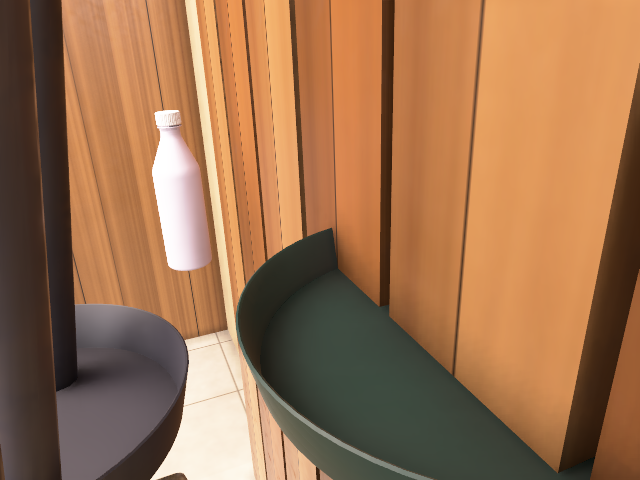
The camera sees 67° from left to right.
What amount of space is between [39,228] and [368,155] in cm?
21.0

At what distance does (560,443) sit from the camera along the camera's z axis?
0.716 feet

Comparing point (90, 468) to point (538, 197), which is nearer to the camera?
point (538, 197)

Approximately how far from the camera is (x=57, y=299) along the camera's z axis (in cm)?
41.1

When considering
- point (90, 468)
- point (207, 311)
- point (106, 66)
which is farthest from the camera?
point (207, 311)

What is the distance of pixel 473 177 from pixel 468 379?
118 millimetres

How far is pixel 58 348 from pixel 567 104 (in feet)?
1.435

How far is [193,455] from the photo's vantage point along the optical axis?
1334mm

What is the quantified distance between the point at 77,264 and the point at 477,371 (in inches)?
64.05

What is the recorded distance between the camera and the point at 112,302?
1708mm

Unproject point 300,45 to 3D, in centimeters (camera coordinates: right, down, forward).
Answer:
(-1.7, -17.2, 42.4)

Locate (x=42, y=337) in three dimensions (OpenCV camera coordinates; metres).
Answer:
(-0.145, 0.051, 0.251)

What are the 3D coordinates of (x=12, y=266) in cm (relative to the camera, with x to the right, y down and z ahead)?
(-14.4, 1.2, 22.4)

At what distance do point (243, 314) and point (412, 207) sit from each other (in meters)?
0.127

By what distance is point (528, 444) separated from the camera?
0.239 m

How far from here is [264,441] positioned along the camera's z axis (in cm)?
100.4

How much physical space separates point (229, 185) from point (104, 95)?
2.872 ft

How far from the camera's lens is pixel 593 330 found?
0.642 feet

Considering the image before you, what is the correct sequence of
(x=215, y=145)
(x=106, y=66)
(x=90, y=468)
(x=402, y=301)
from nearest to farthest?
(x=402, y=301), (x=90, y=468), (x=215, y=145), (x=106, y=66)

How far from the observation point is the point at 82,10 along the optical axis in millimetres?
1387

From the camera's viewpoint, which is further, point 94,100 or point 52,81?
point 94,100

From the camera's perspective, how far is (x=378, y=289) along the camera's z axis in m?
0.366

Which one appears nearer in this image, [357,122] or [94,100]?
[357,122]
